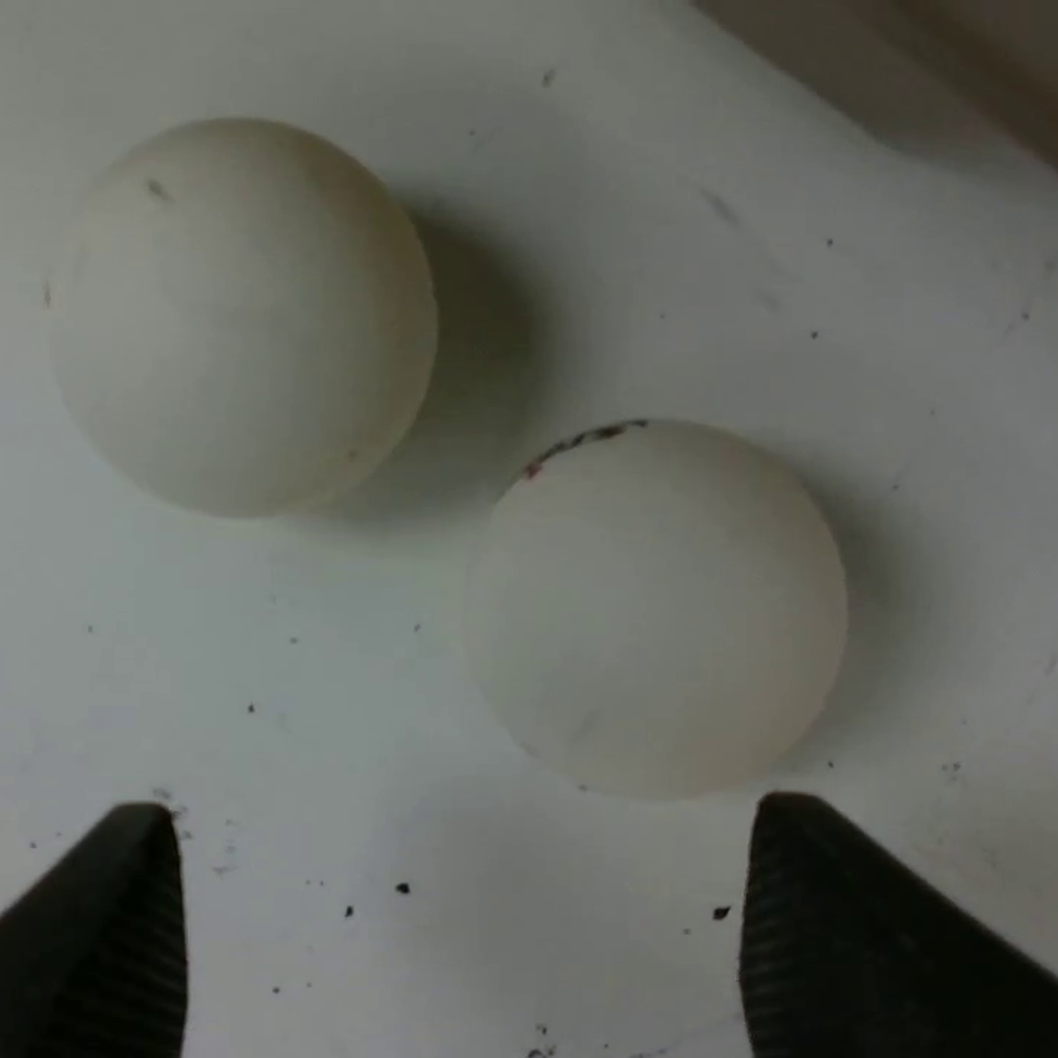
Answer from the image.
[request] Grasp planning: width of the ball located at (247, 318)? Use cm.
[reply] About 3.7 cm, judging by the image.
